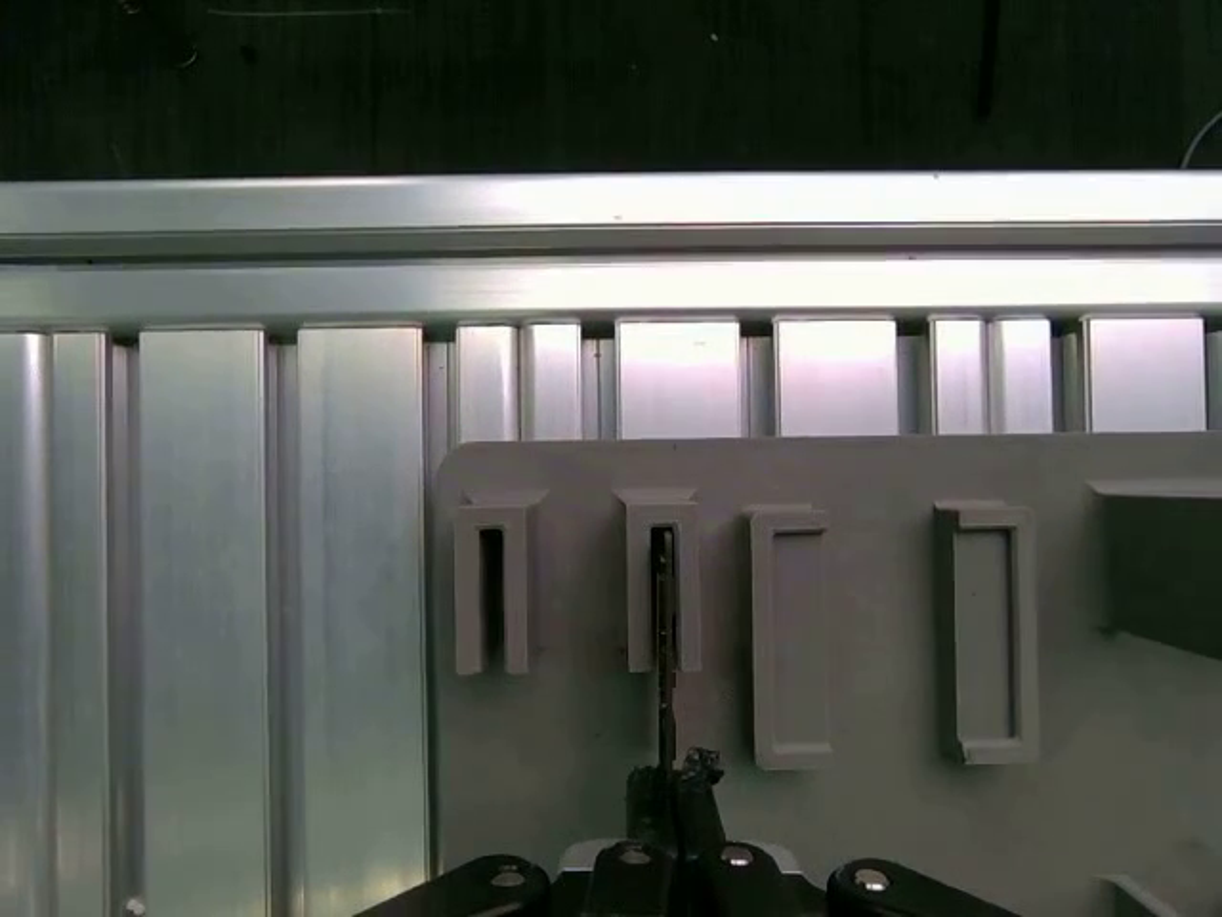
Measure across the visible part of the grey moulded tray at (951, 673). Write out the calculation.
Physical size ≈ 10.6 cm
Opposite edges: (825, 440), (825, 874)
Apparent size = 874 − 440 = 434 px
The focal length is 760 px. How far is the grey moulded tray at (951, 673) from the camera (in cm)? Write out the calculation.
Distance from the camera = focal length × physical size / apparent size = 760 × 10.6 / 434 = 18.6 cm
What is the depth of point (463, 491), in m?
0.181
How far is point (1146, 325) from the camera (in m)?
0.191
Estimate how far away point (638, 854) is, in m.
0.117
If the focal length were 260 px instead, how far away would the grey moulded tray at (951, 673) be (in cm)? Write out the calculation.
Distance from the camera = focal length × physical size / apparent size = 260 × 10.6 / 434 = 6.4 cm
